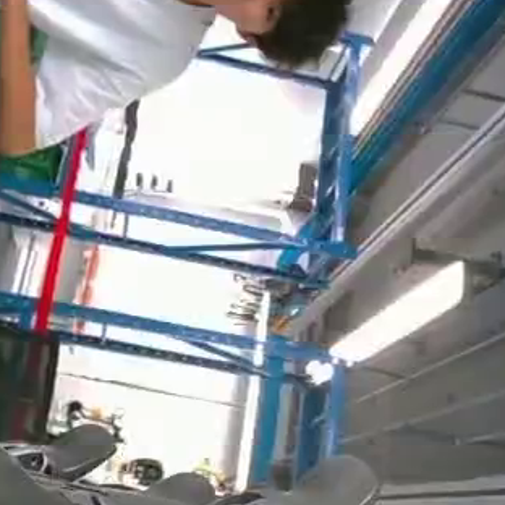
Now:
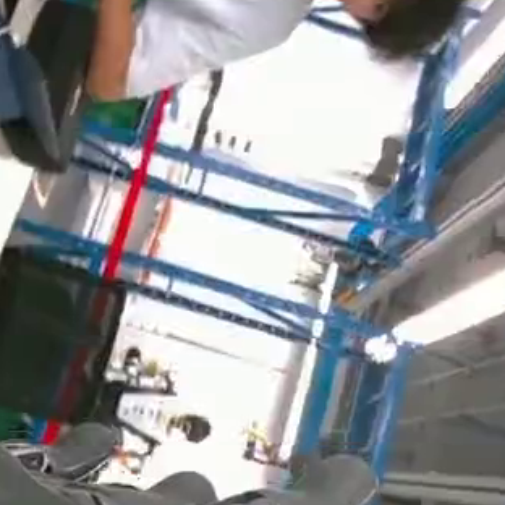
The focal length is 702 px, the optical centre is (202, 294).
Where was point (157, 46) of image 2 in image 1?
[58, 93]
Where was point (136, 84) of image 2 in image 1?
[45, 135]
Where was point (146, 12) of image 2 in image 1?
[43, 61]
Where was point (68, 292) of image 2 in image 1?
[0, 349]
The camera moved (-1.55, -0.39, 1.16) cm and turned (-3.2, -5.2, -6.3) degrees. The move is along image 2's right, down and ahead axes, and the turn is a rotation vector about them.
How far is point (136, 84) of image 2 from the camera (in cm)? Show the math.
Match in image 1: (45, 135)
Lens distortion: small
Corrected for the turn = (45, 135) rotated by (3.2, 5.2, 6.3) degrees = (129, 83)
Parallax in x = 129 - 136 = -7 px, too small to triangulate
Depth by eye ~ 125.4 cm
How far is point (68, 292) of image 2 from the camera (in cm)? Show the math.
Match in image 1: (0, 349)
Lens distortion: small
Corrected for the turn = (0, 349) rotated by (3.2, 5.2, 6.3) degrees = (65, 290)
Parallax in x = 65 - 68 = -3 px, too small to triangulate
Depth by eye ~ 211.4 cm
